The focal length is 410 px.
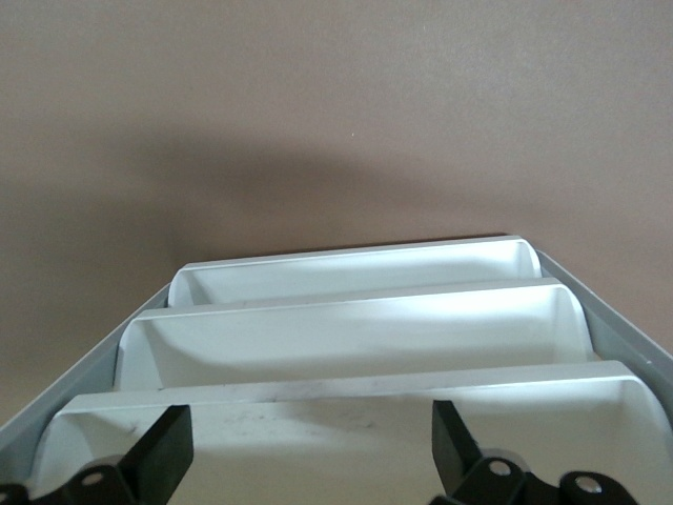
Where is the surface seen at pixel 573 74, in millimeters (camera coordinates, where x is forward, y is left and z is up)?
(259, -150, 117)

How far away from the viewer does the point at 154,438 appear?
12.4 centimetres

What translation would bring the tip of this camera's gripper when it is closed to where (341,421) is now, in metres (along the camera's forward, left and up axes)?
(0.011, -0.011, -0.009)

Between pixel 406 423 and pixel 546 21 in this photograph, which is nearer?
pixel 406 423

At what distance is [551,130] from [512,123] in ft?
0.09

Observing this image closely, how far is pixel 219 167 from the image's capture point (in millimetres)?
293

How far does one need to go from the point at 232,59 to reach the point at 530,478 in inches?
10.83

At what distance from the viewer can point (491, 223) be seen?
11.72 inches

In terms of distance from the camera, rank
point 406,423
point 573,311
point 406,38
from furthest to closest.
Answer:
1. point 406,38
2. point 573,311
3. point 406,423

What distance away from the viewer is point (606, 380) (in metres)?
0.16

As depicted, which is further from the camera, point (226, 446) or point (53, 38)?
point (53, 38)

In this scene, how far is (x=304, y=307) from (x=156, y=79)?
185mm

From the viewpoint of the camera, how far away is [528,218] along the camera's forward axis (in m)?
0.29

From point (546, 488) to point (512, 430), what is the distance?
0.232 feet

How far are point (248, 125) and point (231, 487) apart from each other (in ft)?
0.72

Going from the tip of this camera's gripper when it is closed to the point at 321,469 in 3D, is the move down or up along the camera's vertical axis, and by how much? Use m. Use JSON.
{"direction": "down", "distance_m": 0.034}

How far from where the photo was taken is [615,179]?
0.923 feet

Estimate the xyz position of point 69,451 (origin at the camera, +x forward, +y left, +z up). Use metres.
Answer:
(0.181, 0.121, -0.087)

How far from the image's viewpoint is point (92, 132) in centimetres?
28.8

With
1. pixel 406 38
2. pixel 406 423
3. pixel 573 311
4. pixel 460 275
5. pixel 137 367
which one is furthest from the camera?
pixel 460 275

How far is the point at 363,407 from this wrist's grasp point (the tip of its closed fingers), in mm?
22

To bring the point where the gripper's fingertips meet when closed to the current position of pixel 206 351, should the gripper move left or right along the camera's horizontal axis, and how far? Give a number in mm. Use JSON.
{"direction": "left", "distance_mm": 71}

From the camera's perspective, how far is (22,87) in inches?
11.00

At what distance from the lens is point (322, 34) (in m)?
0.26

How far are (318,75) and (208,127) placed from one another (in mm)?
84

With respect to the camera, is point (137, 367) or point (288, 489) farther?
point (137, 367)

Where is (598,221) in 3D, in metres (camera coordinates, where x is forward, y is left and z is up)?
(0.293, -0.188, 0.026)
